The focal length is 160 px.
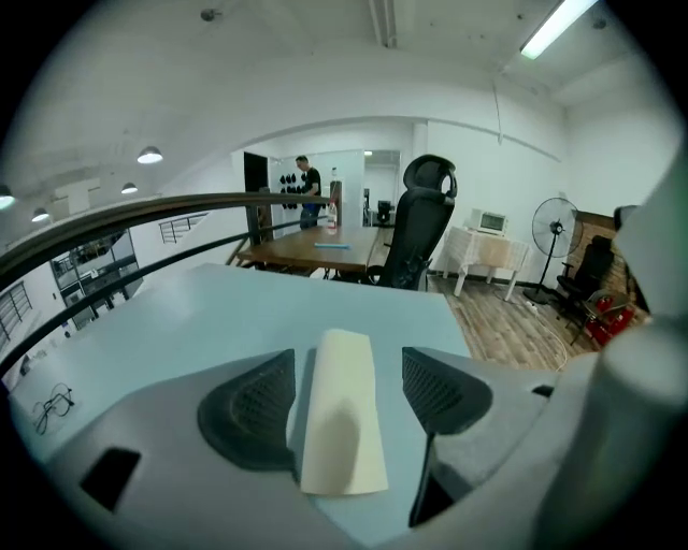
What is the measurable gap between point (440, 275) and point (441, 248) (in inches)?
16.25

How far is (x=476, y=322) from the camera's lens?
1307 millimetres

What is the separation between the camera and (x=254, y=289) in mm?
348

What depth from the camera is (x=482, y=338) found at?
3.673ft

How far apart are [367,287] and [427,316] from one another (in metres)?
0.15

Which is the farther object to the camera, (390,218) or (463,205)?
(390,218)

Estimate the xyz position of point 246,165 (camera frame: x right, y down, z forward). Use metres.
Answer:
(-2.238, -2.388, 2.910)

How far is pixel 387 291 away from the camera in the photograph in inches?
13.95

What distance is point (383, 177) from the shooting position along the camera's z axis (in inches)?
173.92

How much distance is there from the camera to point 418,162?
0.53m

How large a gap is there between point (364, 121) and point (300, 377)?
9.147ft

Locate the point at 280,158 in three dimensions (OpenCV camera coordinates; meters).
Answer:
(-1.780, -3.048, 3.632)

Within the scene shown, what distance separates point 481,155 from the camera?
57.51 inches

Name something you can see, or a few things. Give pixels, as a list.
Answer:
- pale blue table (194,313)

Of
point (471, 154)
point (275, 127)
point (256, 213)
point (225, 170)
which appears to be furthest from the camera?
point (225, 170)

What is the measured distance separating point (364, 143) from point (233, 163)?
114.44 inches

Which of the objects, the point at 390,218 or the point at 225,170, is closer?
the point at 225,170

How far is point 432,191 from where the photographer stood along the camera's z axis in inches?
21.12
